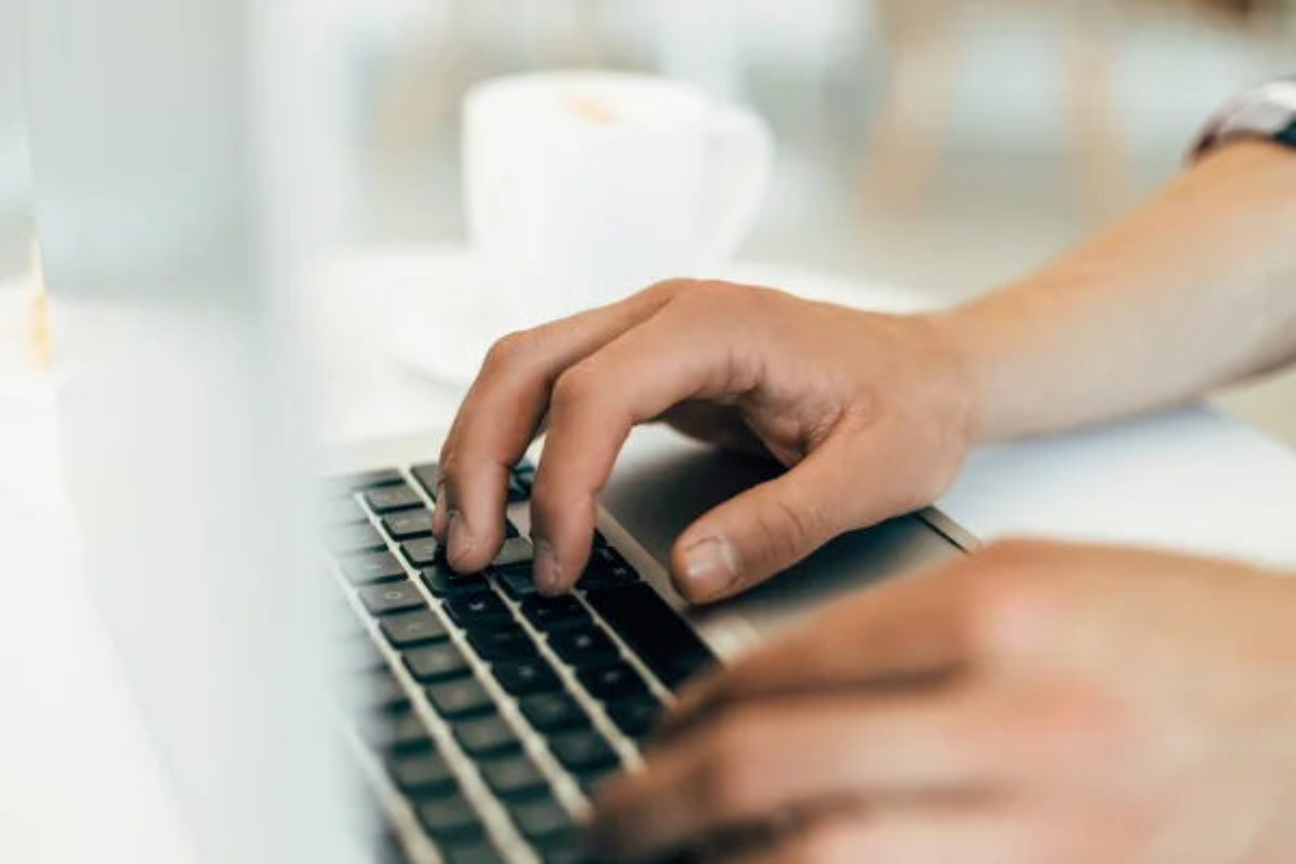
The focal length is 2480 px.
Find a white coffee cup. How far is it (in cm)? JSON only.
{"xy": [603, 186], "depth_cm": 83.6}
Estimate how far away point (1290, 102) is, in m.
0.866
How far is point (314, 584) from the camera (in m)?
0.427
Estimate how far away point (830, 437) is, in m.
0.694
